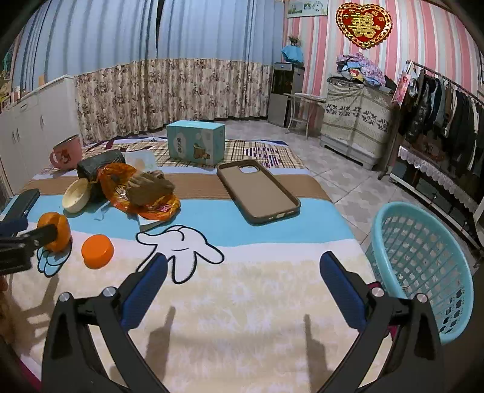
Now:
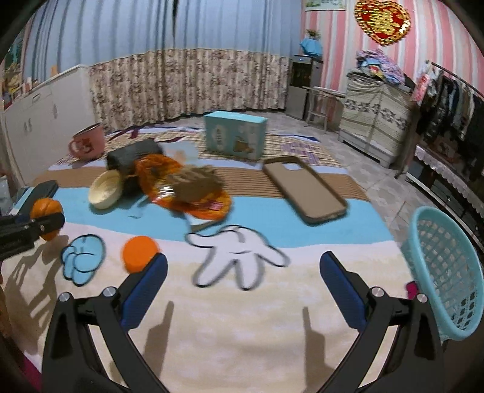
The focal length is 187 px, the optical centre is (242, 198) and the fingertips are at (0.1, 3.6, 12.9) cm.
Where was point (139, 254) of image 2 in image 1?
[96, 250]
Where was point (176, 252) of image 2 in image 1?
[125, 249]
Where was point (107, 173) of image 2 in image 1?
[78, 181]
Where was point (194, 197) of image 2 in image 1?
[145, 200]
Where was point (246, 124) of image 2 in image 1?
[202, 131]
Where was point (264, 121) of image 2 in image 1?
[219, 127]
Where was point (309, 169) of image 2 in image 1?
[265, 171]
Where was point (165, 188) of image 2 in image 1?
[124, 193]
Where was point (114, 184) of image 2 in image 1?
[83, 191]
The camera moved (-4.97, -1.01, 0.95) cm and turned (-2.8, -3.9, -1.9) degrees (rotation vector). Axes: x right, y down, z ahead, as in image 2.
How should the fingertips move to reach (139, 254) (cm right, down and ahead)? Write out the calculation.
Match in image 1: (96, 250)
Lens distortion: too large to triangulate
Depth: about 14.6 cm
Right of the camera: about -9.3 cm
Down from the camera: about 5.1 cm
Offset = (right, down, depth) - fingertips = (-9.3, 5.1, 14.6) - (0.1, 3.6, 12.9) = (-9.4, 1.5, 1.7) cm
Would closing now pinch that exact spot? no
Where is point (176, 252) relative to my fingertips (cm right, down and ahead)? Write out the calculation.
Match in image 1: (125, 249)
Lens distortion: too large to triangulate
Depth: about 16.5 cm
Right of the camera: about -6.3 cm
Down from the camera: about 5.1 cm
Offset = (right, down, depth) - fingertips = (-6.3, 5.1, 16.5) - (0.1, 3.6, 12.9) = (-6.4, 1.5, 3.6) cm
Would closing now pinch that exact spot? no
